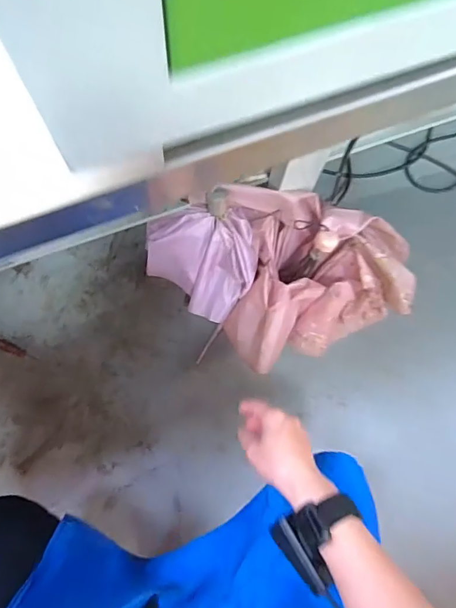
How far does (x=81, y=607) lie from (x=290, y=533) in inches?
12.31

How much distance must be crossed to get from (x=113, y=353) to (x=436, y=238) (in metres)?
0.755

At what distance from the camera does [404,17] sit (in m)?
0.183

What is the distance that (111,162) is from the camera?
196 mm

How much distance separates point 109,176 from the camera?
20.8 centimetres

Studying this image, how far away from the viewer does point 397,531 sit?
0.988 metres

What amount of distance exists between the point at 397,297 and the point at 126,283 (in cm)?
55.1

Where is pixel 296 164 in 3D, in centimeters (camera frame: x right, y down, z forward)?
(11.7, -24.1, 75.1)

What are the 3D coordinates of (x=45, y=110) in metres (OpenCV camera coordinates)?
(-0.065, -0.069, 0.149)

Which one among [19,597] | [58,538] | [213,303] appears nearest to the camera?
[19,597]

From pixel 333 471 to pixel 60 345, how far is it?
1.865 ft

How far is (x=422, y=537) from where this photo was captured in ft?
3.195

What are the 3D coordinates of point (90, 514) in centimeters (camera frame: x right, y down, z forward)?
(-26.3, 39.7, 86.7)

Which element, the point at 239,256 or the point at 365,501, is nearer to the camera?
the point at 365,501

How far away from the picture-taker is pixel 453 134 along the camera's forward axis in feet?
3.629

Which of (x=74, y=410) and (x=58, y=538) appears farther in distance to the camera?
(x=74, y=410)

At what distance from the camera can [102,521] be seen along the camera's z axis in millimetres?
872

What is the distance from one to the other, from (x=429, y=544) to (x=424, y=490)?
9.9cm

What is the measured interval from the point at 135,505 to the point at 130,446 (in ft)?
0.356

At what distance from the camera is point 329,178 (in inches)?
41.79

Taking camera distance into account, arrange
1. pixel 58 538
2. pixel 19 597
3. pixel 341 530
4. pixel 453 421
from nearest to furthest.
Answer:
pixel 341 530 → pixel 19 597 → pixel 58 538 → pixel 453 421

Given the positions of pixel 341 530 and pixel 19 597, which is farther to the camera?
pixel 19 597

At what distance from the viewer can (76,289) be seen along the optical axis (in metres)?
0.974
